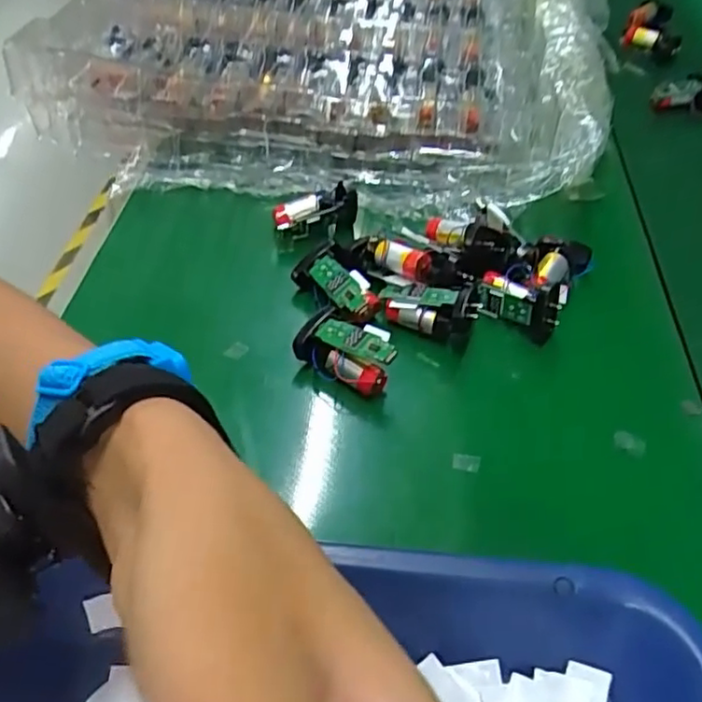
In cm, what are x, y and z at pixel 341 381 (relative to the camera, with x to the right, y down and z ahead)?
(-0.5, 1.5, 32.1)

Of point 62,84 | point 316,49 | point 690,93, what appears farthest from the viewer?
point 690,93

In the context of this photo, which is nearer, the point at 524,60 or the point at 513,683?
the point at 513,683

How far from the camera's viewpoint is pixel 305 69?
0.42 m

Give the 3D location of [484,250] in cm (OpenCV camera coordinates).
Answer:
(7.5, -5.6, 36.7)

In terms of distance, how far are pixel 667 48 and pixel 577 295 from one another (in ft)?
1.22

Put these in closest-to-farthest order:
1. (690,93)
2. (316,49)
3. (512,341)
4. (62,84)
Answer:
(512,341), (62,84), (316,49), (690,93)

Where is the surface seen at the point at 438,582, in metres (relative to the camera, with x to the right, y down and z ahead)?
(0.031, 0.083, 0.235)

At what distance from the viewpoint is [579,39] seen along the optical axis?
0.49 metres

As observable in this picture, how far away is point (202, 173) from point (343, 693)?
1.244 ft

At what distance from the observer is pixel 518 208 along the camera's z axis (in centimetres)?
41.0

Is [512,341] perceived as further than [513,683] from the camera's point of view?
Yes

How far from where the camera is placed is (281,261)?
1.380 feet

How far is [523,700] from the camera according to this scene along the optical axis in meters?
0.23

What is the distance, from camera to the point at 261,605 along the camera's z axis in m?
0.13

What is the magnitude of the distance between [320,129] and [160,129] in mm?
111

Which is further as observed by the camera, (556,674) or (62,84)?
(62,84)

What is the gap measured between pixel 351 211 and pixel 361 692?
0.32 meters

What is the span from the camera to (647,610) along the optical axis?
0.22 meters

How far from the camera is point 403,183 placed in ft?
1.37

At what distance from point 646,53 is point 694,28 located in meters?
0.07

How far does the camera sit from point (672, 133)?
51.8cm

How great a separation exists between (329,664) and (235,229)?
33.6 cm
